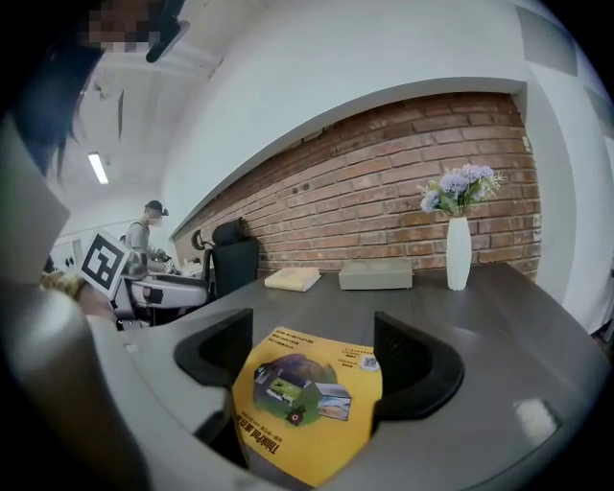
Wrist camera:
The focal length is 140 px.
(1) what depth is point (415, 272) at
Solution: 48.7 cm
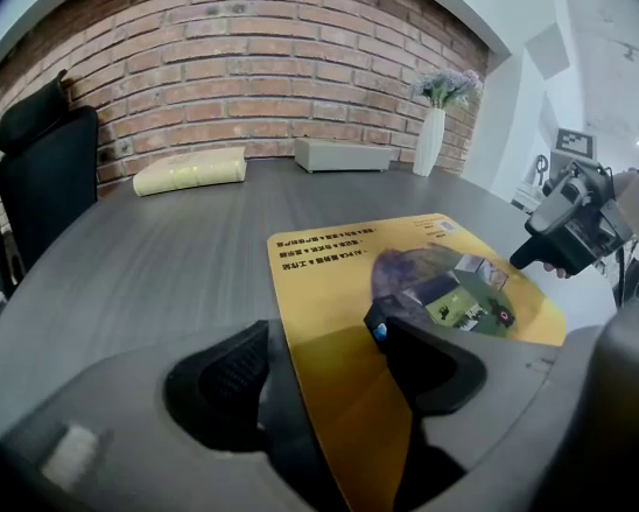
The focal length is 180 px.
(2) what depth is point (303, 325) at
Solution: 11.7 cm
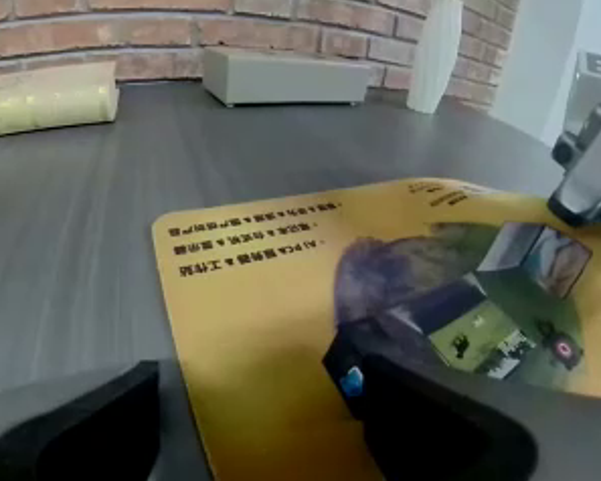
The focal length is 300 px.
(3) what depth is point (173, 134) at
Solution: 27.9 cm
